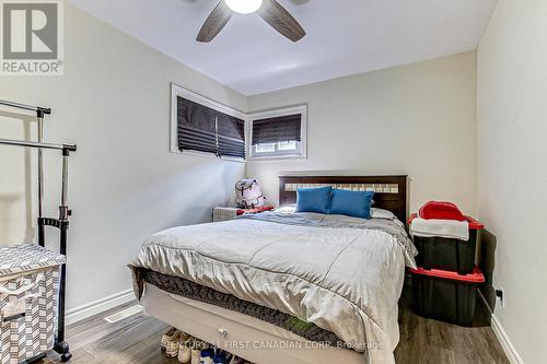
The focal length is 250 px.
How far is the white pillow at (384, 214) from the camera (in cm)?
277.8
